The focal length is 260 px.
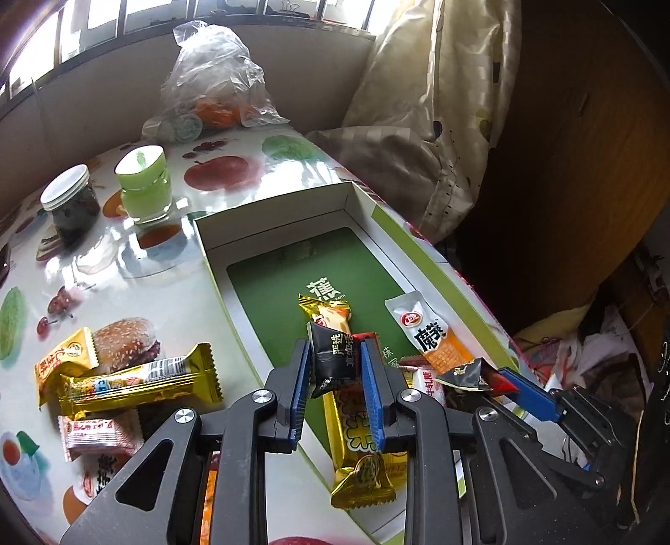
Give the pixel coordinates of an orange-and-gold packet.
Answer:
(63, 359)

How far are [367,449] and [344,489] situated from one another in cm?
2.3

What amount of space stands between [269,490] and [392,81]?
726mm

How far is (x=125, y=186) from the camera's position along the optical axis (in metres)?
0.164

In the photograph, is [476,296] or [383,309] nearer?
[383,309]

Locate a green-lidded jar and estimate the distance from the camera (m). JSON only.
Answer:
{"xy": [141, 183], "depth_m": 0.169}

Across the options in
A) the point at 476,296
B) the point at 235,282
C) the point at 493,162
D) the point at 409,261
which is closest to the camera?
the point at 235,282

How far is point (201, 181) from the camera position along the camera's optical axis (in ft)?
0.829

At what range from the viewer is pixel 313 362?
0.360ft

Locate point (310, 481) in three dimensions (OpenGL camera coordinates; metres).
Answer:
(-0.013, -0.114, -0.115)

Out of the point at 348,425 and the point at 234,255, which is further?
the point at 234,255

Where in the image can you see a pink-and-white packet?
[100, 432]

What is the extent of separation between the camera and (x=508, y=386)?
4.89 inches

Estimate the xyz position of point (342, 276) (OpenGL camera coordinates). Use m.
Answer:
(0.007, 0.004, -0.203)

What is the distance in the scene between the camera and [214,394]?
12.9cm

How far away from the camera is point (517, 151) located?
491mm

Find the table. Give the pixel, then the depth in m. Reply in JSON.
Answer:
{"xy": [217, 183], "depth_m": 0.254}

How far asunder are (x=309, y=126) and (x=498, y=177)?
0.516 m

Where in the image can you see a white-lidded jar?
[71,205]

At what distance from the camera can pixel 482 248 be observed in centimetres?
74.8

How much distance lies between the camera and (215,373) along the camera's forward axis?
0.134 metres

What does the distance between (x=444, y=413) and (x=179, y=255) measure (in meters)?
0.214
